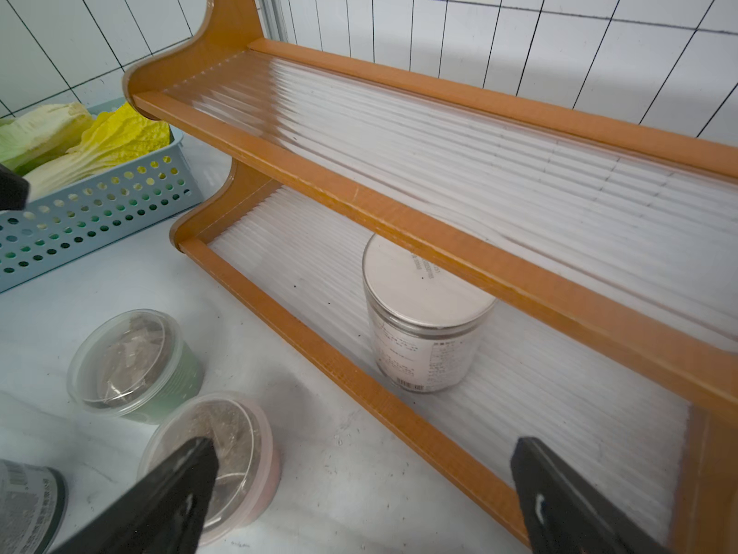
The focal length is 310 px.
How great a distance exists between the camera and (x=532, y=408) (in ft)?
0.823

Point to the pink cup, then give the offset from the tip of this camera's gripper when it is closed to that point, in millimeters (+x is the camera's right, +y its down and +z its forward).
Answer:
(242, 442), offset (-80, 47, 101)

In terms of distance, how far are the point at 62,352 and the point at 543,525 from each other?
1.402 feet

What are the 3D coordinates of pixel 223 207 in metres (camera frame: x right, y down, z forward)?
(-0.186, -0.082, 0.390)

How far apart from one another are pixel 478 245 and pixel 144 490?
13.8cm

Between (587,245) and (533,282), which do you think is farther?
(587,245)

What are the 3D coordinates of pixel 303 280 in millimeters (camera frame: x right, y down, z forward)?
(-73, 4, 344)

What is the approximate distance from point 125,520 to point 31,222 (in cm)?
43.6

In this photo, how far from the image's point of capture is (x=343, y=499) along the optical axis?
0.735 ft

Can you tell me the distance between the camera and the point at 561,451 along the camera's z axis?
0.761 ft

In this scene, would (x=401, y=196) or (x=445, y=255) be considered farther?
(x=401, y=196)

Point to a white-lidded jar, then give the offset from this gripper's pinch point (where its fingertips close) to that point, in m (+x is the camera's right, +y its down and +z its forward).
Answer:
(422,326), offset (0.031, -0.024, 0.082)

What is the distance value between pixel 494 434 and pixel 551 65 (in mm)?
447

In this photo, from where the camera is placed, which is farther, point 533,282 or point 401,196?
point 401,196

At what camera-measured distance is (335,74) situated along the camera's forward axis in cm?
27.7

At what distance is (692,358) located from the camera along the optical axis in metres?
0.108

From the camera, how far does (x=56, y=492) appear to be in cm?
23.3

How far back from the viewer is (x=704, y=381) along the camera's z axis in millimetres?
103

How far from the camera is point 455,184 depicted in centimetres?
18.4
